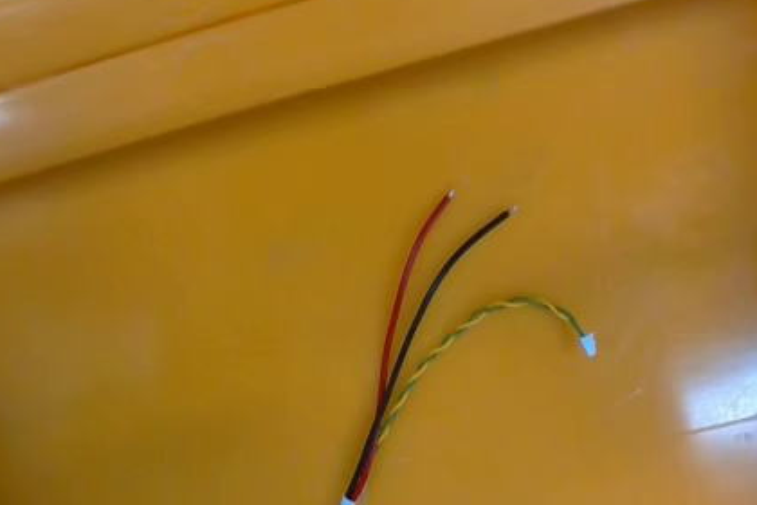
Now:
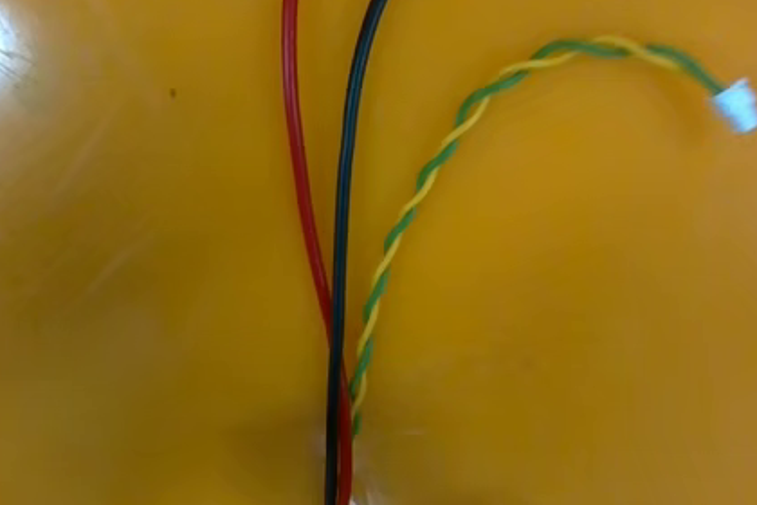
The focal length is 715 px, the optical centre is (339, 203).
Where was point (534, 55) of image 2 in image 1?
[509, 300]
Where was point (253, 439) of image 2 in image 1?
[321, 446]
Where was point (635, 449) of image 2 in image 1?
[508, 490]
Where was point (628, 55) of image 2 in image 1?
[548, 309]
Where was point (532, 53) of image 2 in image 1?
[508, 299]
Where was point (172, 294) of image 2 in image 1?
[308, 366]
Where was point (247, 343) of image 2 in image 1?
[337, 398]
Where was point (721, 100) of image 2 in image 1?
[583, 340]
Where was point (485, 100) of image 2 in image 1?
[484, 314]
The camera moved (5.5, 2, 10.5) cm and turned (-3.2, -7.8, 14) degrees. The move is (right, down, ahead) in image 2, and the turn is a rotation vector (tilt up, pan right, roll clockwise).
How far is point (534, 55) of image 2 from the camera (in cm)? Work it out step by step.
Same point in image 1: (509, 300)
Lens distortion: small
With the camera's turn undone = (509, 300) rotated by (3.2, 7.8, -14) degrees = (629, 206)
Disparity in y = 206 - 55 = 151 px
Pixels from centre = 206 - 203 = 3 px
Depth = (focal length * move down - pixels from centre * move ahead) / disparity = (715 * 2 - 3 * 10.5) / 151 = (1430 - 31.5) / 151 = 1398.5 / 151 = 9.3 cm
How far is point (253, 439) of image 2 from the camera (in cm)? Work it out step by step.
Same point in image 1: (321, 446)
Lens distortion: small
With the camera's turn undone = (321, 446) rotated by (3.2, 7.8, -14) degrees = (472, 390)
Disparity in x = 472 - 253 = 219 px
Pixels from centre = 472 - 339 = 133 px
Depth = (focal length * move right - pixels from centre * move ahead) / disparity = (715 * 5.5 - 133 * 10.5) / 219 = (3932.5 - 1396.5) / 219 = 2536 / 219 = 11.6 cm
